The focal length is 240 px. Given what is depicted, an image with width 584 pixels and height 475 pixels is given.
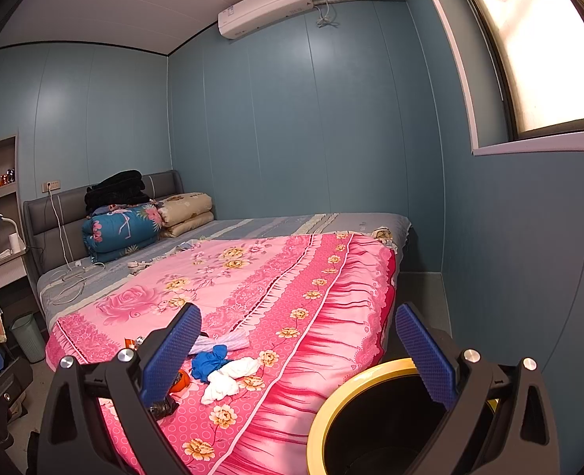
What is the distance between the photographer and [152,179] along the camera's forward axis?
224.7 cm

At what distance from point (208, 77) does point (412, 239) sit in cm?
245.1

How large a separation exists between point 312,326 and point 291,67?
6.346 feet

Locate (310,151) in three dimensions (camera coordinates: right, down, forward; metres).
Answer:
(0.138, -0.661, 1.793)

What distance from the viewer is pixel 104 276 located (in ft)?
3.631

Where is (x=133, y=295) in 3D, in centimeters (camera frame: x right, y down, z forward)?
(-66.1, 24.1, 83.0)

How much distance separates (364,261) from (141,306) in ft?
2.723

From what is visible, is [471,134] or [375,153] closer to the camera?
[471,134]

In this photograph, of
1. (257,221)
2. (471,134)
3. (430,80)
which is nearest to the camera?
(471,134)

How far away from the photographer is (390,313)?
24.39 inches

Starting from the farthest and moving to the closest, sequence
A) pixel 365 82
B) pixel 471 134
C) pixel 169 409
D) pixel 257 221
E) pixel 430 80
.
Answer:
pixel 257 221 > pixel 365 82 > pixel 430 80 > pixel 471 134 > pixel 169 409

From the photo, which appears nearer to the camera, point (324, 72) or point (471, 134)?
point (471, 134)

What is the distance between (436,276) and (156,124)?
3177 millimetres

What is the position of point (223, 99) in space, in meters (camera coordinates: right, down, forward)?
(-0.677, -1.333, 2.005)

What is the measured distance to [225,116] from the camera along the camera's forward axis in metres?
2.044

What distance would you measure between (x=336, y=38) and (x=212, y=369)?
83.50 inches

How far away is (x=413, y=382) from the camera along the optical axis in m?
0.289

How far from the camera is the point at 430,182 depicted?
1447 millimetres

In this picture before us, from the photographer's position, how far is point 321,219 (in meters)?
1.711

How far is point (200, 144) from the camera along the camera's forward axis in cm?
227.8

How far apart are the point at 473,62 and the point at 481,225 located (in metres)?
0.633

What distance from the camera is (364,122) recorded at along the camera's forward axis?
1538mm

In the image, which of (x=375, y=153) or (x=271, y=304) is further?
(x=375, y=153)
